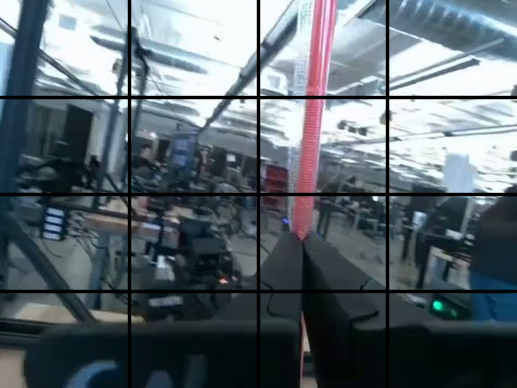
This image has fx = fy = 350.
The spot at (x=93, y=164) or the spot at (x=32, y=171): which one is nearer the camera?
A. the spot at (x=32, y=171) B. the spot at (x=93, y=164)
A
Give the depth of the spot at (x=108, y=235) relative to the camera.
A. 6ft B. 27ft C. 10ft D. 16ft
A
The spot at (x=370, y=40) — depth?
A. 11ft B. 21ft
A
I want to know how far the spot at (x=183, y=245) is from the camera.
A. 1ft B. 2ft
B
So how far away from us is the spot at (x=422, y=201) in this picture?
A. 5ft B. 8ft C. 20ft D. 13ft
D
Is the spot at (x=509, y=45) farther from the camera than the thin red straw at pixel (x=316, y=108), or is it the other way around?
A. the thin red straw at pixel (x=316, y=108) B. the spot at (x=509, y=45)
B
